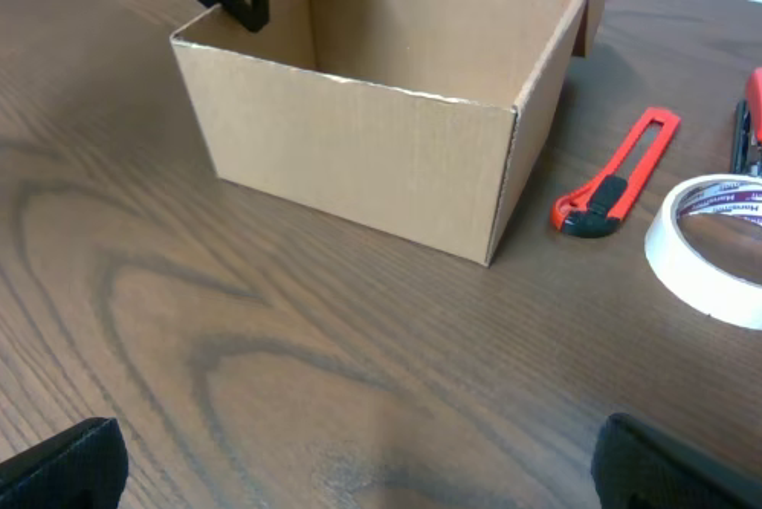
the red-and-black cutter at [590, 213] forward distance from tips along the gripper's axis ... 7.9 in.
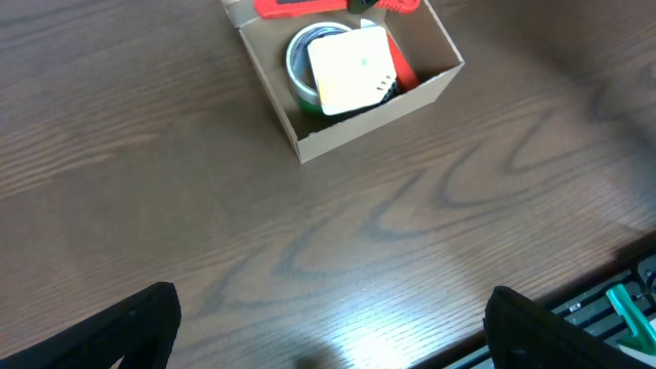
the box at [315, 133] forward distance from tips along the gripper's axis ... 9.2 in.
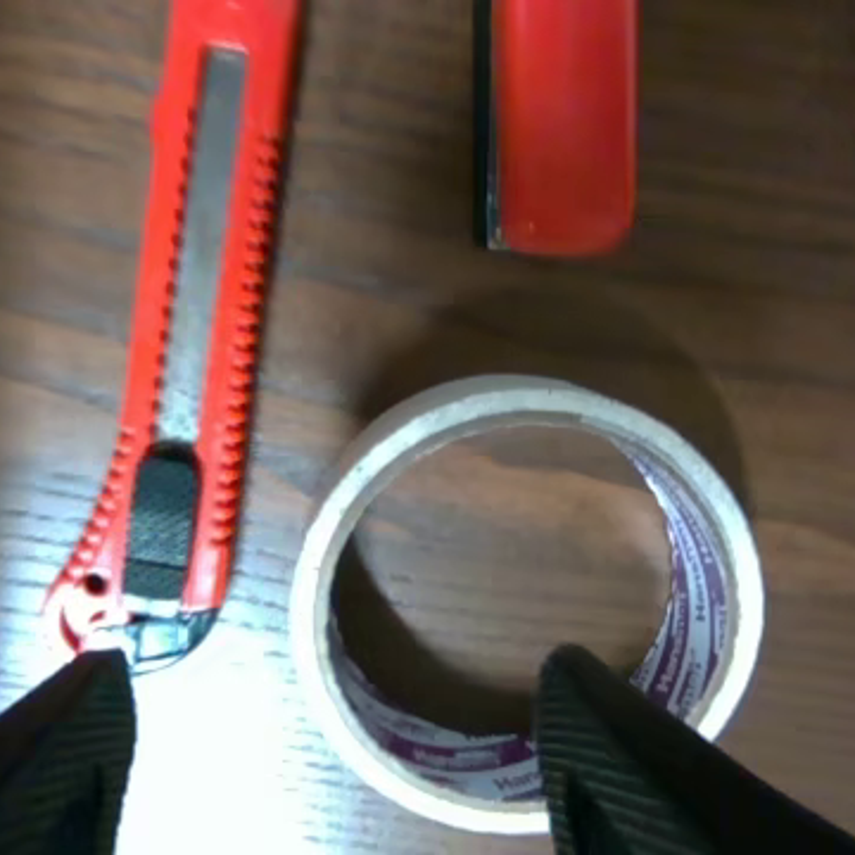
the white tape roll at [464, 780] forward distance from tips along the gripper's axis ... 1.7 in.
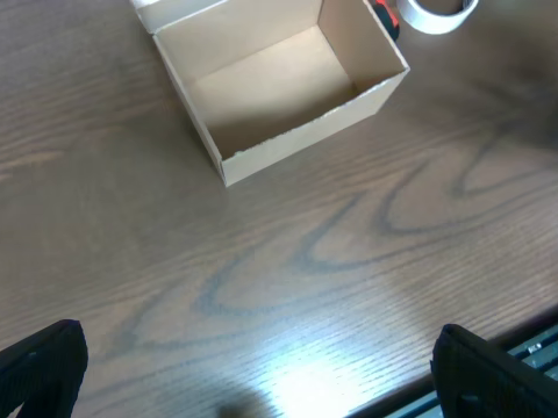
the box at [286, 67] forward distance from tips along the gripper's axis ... 15.6 in.
